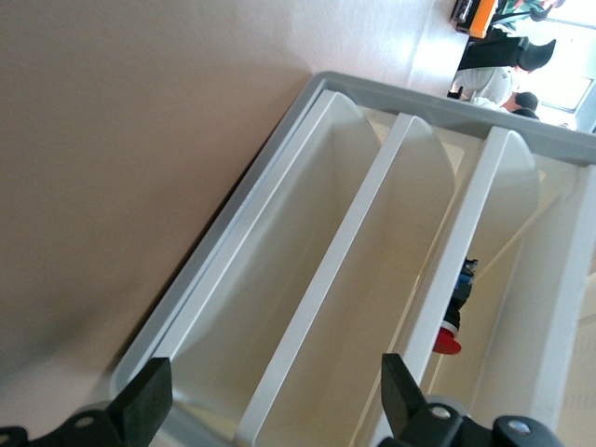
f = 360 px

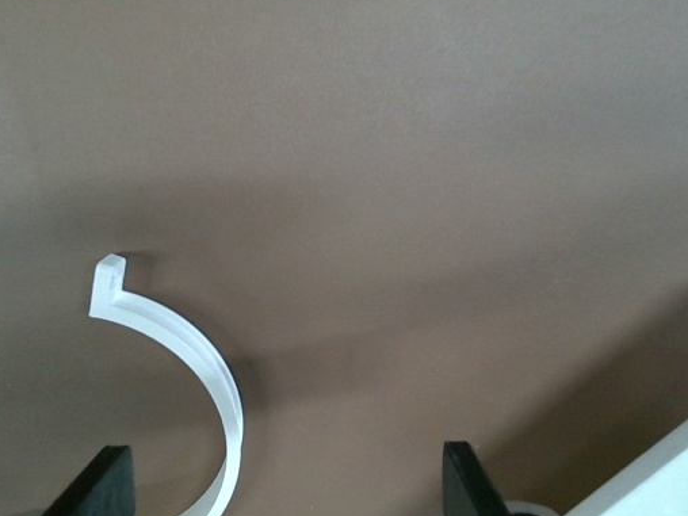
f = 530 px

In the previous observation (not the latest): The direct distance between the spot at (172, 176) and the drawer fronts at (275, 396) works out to 5 in.
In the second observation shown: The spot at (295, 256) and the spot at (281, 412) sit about 3 in from each other.
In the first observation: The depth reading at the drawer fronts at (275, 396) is 8 in.
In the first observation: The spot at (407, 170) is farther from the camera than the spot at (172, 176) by 5 in.
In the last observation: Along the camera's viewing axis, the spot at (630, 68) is 11 in out.
